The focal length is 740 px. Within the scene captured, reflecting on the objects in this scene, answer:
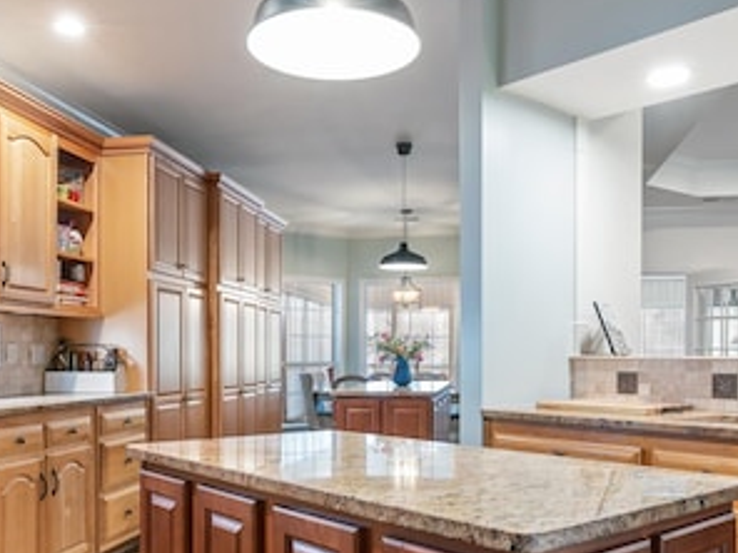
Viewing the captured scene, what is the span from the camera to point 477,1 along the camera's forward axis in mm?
3125

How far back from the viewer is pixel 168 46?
3.85 meters

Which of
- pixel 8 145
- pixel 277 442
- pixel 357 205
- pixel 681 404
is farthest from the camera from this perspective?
pixel 357 205

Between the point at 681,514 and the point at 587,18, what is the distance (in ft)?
7.05

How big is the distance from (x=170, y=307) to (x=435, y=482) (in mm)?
3625

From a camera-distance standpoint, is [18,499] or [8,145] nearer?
[18,499]

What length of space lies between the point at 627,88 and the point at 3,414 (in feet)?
9.67

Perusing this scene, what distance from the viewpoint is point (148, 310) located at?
4.38 m

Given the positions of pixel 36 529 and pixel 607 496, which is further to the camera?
pixel 36 529

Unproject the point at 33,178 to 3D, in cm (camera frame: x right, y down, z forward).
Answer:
(-174, -49, 391)

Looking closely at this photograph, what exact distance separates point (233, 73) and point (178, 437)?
2.26 metres

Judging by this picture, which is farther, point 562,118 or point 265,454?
point 562,118

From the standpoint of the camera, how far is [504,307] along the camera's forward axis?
3.06m

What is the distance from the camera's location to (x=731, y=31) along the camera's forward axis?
2605 mm

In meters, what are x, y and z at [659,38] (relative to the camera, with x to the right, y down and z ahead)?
(1.00, -0.80, 2.67)

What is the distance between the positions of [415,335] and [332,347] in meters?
1.06

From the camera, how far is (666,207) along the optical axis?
11.0ft

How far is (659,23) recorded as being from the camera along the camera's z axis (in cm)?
263

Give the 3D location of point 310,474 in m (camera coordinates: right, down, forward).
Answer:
(-0.12, 0.39, 1.43)

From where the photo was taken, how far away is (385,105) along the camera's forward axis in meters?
4.81

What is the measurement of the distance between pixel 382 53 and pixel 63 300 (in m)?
2.86

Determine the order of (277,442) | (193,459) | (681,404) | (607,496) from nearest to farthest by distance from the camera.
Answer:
1. (607,496)
2. (193,459)
3. (277,442)
4. (681,404)

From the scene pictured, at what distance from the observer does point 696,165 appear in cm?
336
